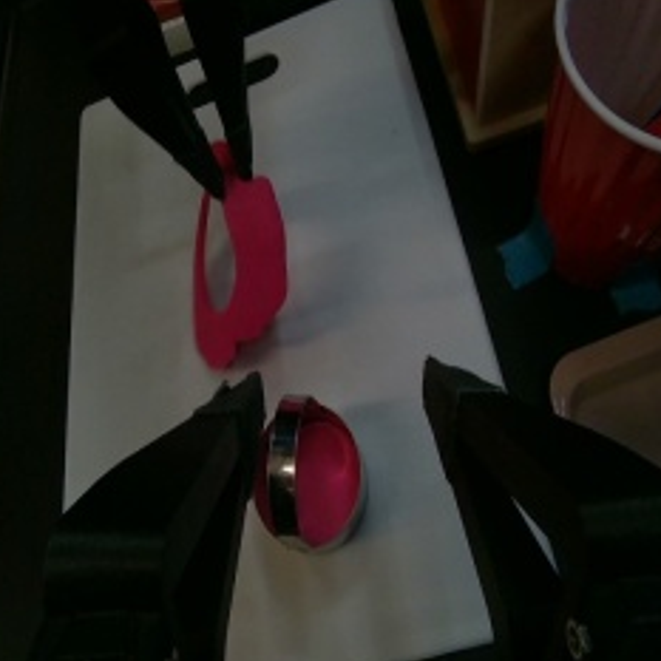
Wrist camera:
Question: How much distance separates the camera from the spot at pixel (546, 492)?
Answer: Approximately 0.080 m.

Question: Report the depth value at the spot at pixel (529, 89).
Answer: Approximately 0.267 m.

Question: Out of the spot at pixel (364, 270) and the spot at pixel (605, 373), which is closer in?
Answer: The spot at pixel (605, 373).

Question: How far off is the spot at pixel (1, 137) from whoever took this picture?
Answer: Approximately 0.403 m.

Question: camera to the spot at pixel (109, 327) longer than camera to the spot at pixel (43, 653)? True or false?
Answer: True.

